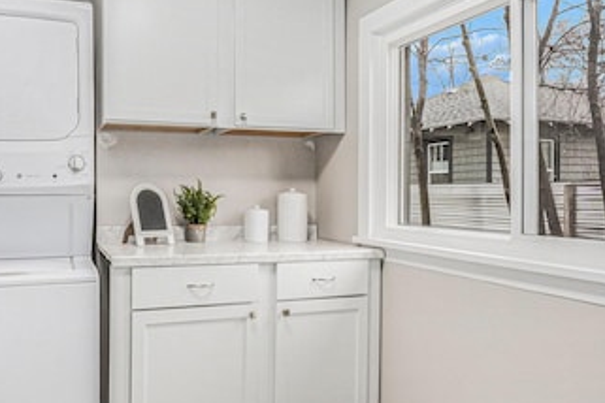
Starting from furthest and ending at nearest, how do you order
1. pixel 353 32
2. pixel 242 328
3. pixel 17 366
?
1. pixel 353 32
2. pixel 242 328
3. pixel 17 366

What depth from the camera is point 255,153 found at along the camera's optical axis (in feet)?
10.2

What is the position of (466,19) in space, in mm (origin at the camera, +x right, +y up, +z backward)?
(599, 684, -2349)

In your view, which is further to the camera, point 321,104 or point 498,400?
point 321,104

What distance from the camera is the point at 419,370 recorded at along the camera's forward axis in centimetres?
245

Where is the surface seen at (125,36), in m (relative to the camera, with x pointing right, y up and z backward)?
(-0.76, 0.70, -2.44)

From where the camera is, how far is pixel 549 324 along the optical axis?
190cm

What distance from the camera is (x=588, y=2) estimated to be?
1.90 m

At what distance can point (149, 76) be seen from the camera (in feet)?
8.17

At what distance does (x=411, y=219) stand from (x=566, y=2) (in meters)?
1.06

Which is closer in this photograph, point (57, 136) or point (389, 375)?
point (57, 136)

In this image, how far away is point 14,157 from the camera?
6.92ft

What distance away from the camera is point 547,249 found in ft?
6.38

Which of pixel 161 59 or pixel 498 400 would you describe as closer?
pixel 498 400

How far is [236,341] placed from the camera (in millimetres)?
2389

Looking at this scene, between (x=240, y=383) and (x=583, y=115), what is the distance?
154 cm

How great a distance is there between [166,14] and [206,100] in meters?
0.41

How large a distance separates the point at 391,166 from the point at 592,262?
1.08 m

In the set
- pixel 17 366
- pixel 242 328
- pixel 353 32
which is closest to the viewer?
pixel 17 366

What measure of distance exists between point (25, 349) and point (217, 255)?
793mm

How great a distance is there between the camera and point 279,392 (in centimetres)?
248

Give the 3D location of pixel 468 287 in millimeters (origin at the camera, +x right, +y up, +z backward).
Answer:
(569, -302, -2211)

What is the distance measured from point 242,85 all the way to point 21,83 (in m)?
0.96
